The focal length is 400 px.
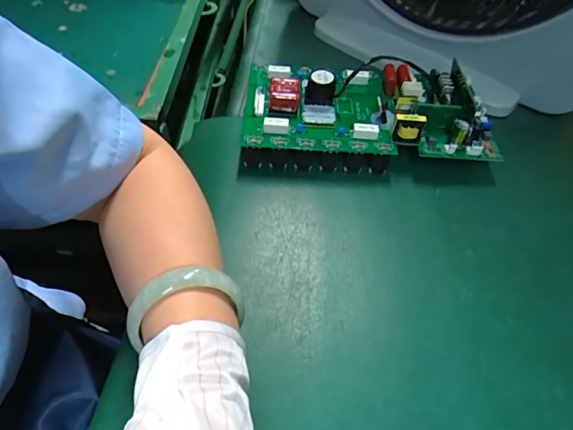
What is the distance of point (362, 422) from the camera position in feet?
0.83

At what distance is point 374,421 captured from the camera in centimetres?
25.5

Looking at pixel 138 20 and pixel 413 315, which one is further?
pixel 138 20

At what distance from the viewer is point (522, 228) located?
1.144 feet

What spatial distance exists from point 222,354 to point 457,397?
6.29 inches

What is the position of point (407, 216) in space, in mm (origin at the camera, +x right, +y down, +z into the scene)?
(104, 1, 348)

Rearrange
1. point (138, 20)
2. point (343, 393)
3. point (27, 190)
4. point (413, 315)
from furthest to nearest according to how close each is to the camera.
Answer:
1. point (138, 20)
2. point (413, 315)
3. point (343, 393)
4. point (27, 190)

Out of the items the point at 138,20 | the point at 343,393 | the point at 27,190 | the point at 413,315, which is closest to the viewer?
the point at 27,190

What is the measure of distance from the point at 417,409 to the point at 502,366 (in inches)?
2.72

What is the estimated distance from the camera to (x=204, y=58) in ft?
2.15

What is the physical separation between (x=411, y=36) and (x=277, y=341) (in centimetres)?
37.4

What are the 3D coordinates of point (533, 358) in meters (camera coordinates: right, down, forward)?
(0.172, 0.100, 0.281)

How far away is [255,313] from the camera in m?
0.29

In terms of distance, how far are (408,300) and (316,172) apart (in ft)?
0.46

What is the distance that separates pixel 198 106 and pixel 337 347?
447 millimetres

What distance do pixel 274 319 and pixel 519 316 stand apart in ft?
0.59

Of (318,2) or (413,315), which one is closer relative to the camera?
(413,315)

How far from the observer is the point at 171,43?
1.578 feet

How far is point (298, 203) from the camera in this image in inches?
13.73

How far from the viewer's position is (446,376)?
26.8 cm

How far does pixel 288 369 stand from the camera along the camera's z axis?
27.1 cm

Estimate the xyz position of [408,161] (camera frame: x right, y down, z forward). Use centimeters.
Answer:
(11.1, -4.9, 36.8)
